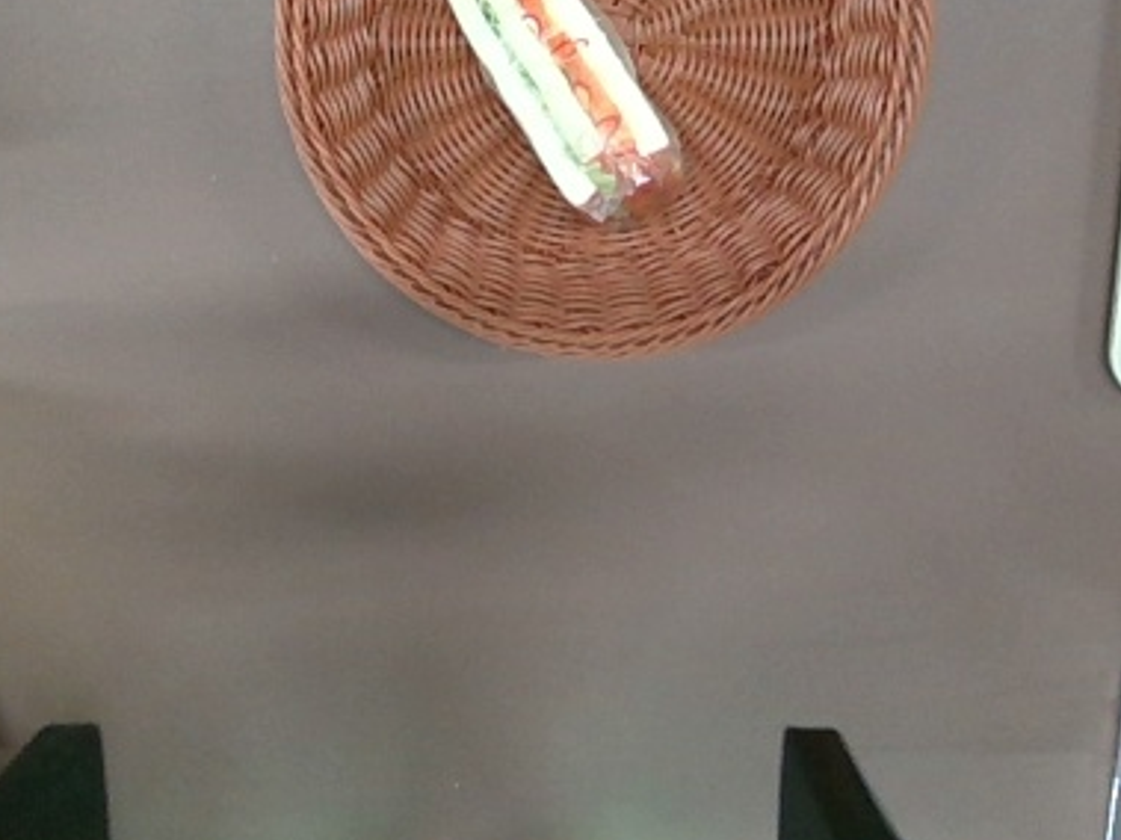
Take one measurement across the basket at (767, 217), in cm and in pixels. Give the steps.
True size ~ 29.1 cm
Edge pixels: (276, 14), (933, 14)
Size in pixels = 933 - 276 = 657 px
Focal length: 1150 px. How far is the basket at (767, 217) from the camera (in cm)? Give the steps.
Distance = focal length * true size / size in pixels = 1150 * 29.1 / 657 = 50.9 cm
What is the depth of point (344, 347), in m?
0.617
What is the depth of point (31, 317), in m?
0.616
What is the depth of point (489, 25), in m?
0.504
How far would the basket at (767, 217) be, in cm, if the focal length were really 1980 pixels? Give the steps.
Distance = focal length * true size / size in pixels = 1980 * 29.1 / 657 = 87.7 cm
